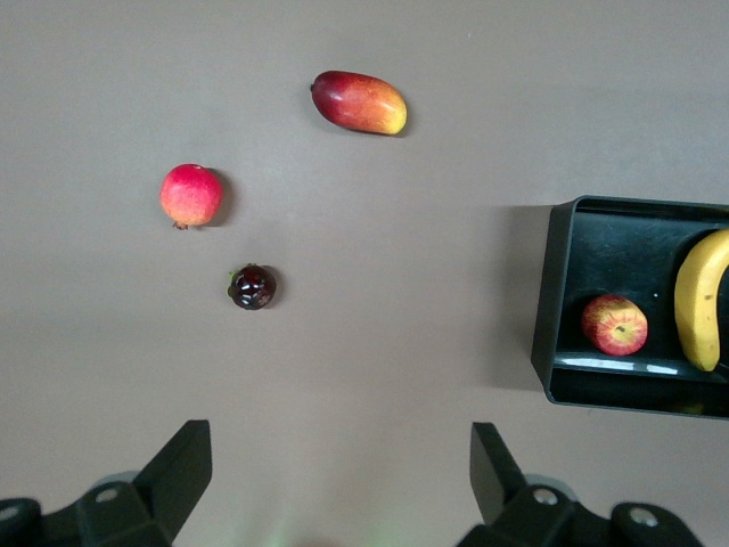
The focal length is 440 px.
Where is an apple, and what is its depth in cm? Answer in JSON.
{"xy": [615, 324], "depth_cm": 52.8}
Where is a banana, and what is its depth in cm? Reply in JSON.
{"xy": [702, 299], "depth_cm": 53.9}
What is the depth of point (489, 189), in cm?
58.0
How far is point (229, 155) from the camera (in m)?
0.600
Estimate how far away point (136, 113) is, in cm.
60.0
